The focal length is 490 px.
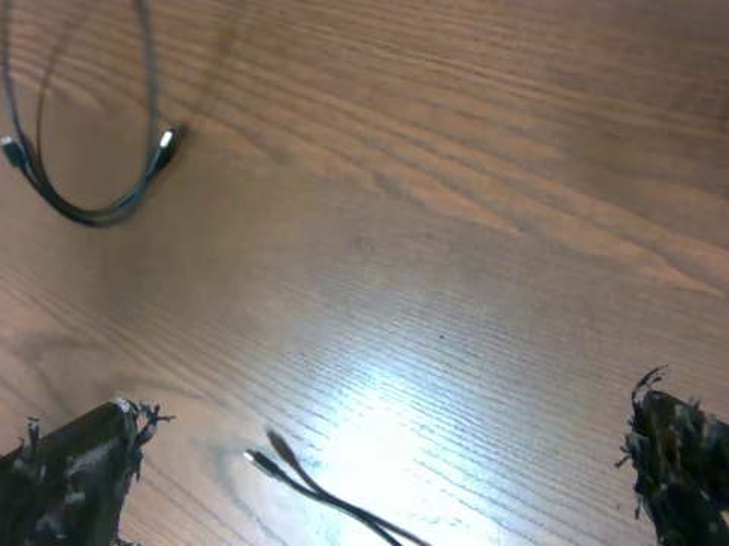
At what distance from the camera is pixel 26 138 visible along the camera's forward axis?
431mm

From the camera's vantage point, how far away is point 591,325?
10.94 inches

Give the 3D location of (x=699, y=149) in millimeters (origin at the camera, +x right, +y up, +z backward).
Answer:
(181, 67, -260)

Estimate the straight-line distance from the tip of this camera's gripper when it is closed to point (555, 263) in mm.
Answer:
223

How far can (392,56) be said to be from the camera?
1.047 ft

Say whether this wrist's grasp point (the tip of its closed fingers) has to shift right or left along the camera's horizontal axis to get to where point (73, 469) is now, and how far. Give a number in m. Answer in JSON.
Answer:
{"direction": "left", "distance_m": 0.047}

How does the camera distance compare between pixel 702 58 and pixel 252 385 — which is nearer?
pixel 702 58

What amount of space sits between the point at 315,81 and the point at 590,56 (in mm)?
174

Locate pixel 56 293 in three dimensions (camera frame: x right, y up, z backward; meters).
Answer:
(-0.259, -0.017, -0.417)

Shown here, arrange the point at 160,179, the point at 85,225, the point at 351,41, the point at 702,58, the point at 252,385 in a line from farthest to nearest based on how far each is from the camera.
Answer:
the point at 85,225 → the point at 160,179 → the point at 252,385 → the point at 351,41 → the point at 702,58

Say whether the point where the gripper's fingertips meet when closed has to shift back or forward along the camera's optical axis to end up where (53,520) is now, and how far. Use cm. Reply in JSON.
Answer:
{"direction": "back", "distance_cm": 1.9}

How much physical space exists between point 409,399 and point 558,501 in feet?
0.339

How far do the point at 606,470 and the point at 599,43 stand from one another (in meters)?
0.244

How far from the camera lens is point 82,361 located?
407 mm

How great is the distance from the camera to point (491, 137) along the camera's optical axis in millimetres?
297

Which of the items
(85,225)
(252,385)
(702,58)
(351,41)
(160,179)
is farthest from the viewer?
(85,225)

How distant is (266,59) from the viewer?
35.0cm

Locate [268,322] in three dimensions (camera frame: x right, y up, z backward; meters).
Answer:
(-0.068, -0.035, -0.348)

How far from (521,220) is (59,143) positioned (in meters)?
0.381

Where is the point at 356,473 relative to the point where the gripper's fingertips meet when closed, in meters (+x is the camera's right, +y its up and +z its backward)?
(-0.007, -0.098, -0.230)

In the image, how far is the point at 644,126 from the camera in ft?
0.884

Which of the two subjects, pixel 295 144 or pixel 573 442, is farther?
pixel 295 144

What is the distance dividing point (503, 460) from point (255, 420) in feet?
0.559

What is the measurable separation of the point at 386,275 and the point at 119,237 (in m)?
0.225

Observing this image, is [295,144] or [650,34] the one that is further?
[295,144]

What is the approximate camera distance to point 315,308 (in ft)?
1.103

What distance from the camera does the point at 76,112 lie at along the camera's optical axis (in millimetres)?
411
